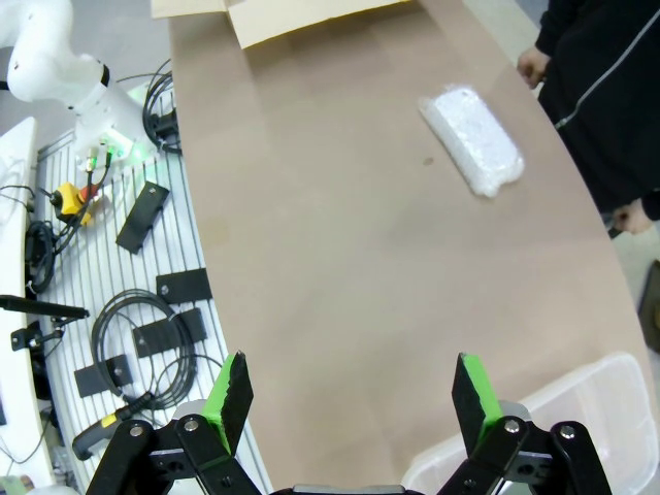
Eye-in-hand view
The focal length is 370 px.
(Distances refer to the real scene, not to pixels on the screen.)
**How far is the point at (502,261) located from the point at (283,443)?**
38.7 cm.

**How far is it from the point at (604,150) over to the point at (18,372)?**
123.3 cm.

**please estimate depth for the point at (142,409)**
60.0 cm.

